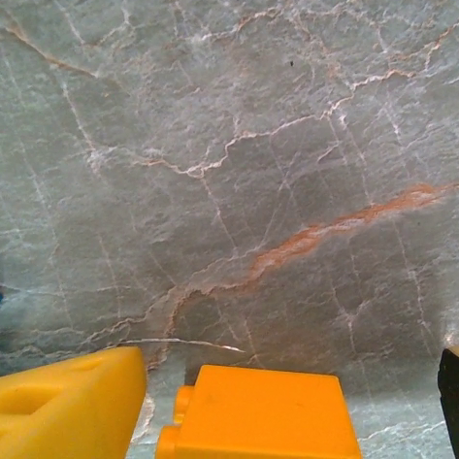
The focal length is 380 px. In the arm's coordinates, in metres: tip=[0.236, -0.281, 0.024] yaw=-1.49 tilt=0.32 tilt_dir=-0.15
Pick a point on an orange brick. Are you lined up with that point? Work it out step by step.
Orange brick: at (258, 413)
Spot straight below the gripper: (282, 345)
Offset right in the picture ≈ -0.006 m
Offset up in the picture ≈ -0.005 m
Picture right, in the arm's axes = (cos(yaw), sin(yaw)) = (cos(-1.49), sin(-1.49)) = (0.081, -0.997)
Picture up, in the arm's axes = (-sin(yaw), cos(yaw)) = (0.997, 0.081)
Move = offset right * picture right + offset up * picture up = -0.006 * (0.081, -0.997) + (-0.005) * (0.997, 0.081) = (-0.005, 0.006) m
New position = tip + move = (0.236, -0.281) + (-0.005, 0.006) = (0.231, -0.275) m
Length of the move = sqrt((-0.005)^2 + 0.006^2) = 0.008 m
Lined up (within 0.02 m)? 0.008 < 0.02, so yes
